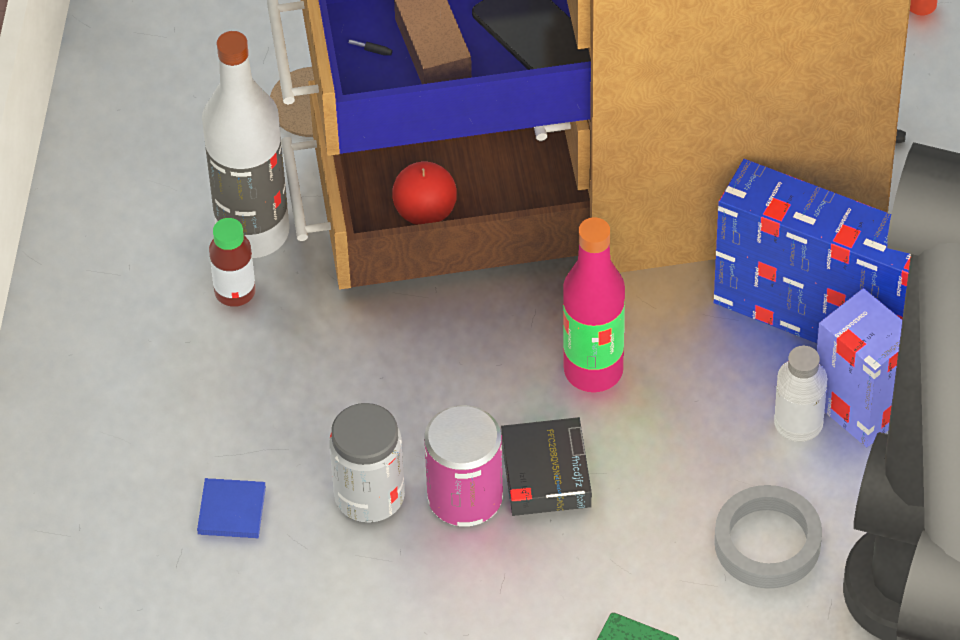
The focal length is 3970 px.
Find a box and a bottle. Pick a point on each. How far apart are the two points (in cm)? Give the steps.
Box: at (546, 466), depth ≈ 387.4 cm
Bottle: at (800, 395), depth ≈ 385.6 cm
Difference in the image plane ≈ 25.6 cm
Depth difference = 387.4 − 385.6 = 1.8 cm
Distance = √(difference in the image plane² + depth difference²) = √(25.6² + 1.8²) = 25.7 cm
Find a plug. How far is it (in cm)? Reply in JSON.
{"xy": [373, 47], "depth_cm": 390.5}
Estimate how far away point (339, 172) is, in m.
4.010
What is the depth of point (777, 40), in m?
3.777
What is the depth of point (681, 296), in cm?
402.4
